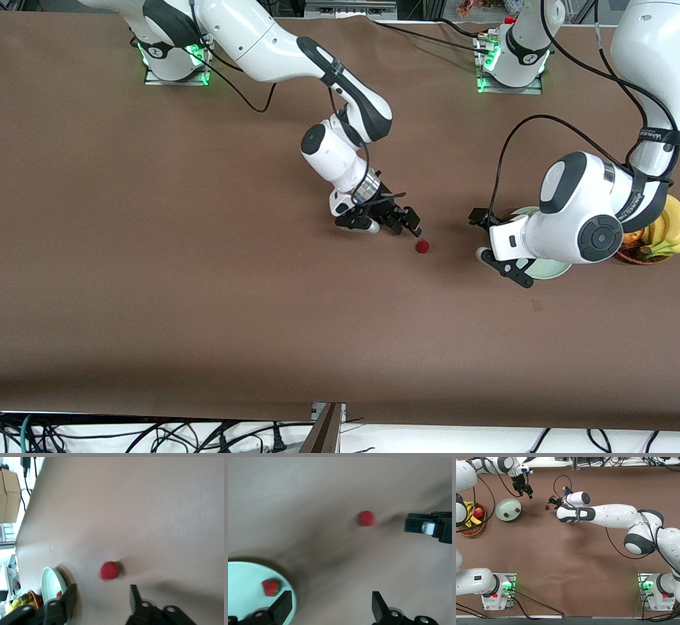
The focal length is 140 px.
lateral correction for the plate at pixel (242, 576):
left
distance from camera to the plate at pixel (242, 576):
10.1 inches
